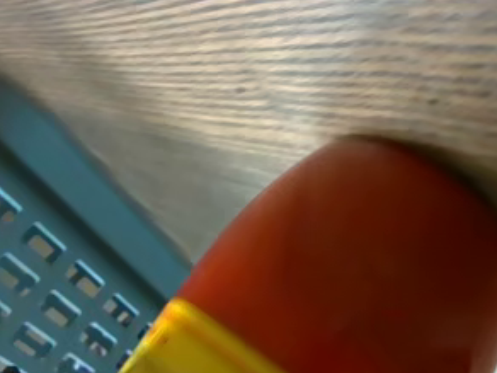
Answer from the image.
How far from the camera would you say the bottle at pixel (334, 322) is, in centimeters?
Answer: ~8.3 centimeters.
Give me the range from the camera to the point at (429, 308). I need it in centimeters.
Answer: ~8.6 centimeters.
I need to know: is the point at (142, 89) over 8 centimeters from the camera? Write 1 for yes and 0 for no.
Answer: 1
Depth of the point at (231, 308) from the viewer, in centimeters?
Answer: ~8.8 centimeters.
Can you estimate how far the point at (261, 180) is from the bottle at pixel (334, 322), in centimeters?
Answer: ~9.4 centimeters.
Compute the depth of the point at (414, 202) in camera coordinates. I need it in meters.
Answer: ~0.095 meters.
